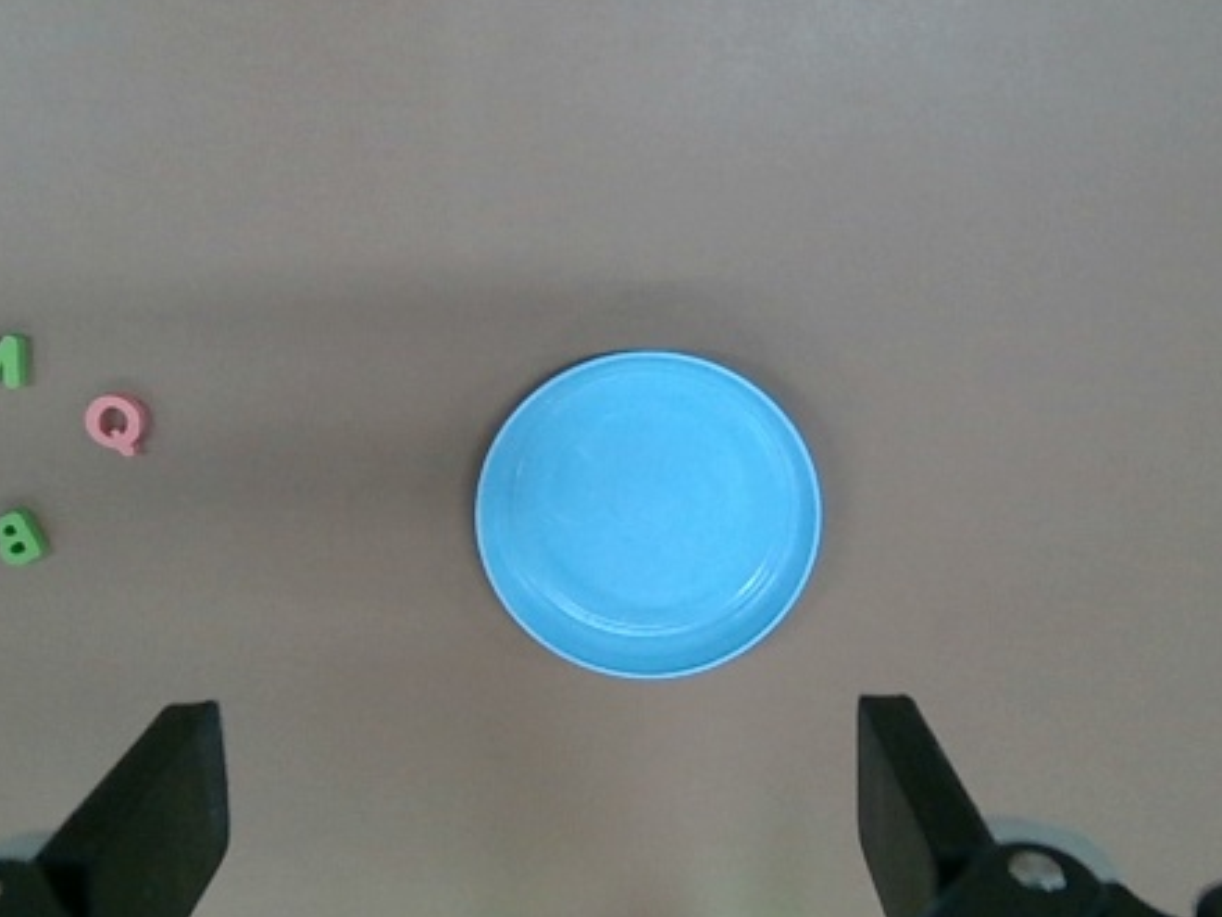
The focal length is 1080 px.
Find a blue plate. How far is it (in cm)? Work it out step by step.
Position in the image: (651, 496)
Edges: (479, 515), (820, 515)
Size in pixels = 820 - 479 = 341 px
Actual size ~ 19.7 cm
Depth = focal length * actual size / size in pixels = 1080 * 19.7 / 341 = 62.4 cm
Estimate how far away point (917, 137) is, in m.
0.600
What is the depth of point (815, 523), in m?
0.616
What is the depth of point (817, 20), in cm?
59.0
